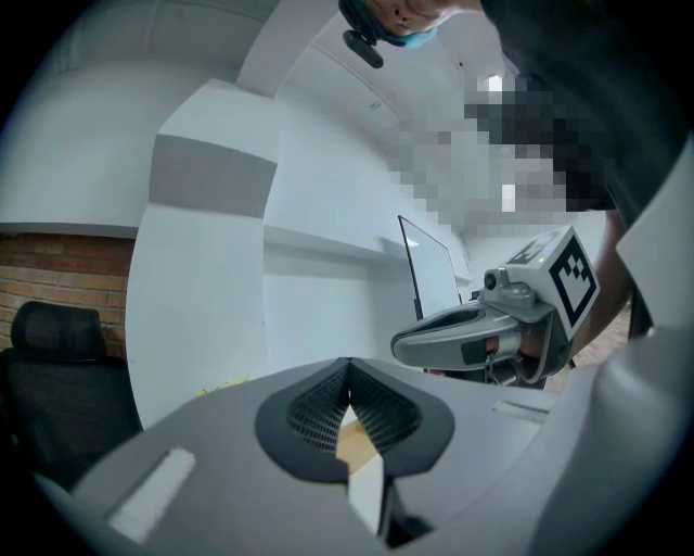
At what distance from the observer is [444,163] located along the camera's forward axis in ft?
6.49

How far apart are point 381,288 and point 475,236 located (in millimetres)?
4355

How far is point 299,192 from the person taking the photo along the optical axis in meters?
0.69

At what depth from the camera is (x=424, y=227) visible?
5.968ft

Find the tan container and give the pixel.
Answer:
(354, 439)

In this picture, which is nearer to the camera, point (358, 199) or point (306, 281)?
point (306, 281)

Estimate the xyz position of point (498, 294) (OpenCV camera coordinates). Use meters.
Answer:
(0.146, 0.017, 0.123)

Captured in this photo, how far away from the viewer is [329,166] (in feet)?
2.92

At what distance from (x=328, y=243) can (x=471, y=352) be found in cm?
75.0

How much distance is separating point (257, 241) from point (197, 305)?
266 mm

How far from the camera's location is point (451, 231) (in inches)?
125.66

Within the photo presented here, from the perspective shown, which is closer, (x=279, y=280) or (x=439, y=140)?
(x=279, y=280)

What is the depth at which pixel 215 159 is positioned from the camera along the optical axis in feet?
1.08

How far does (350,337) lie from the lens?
87.7 centimetres

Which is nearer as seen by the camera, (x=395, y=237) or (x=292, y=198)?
(x=292, y=198)

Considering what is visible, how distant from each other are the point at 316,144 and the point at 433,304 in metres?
1.30

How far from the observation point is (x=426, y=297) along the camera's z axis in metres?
0.98

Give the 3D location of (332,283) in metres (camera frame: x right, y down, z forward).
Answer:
(-0.077, 0.037, 0.877)
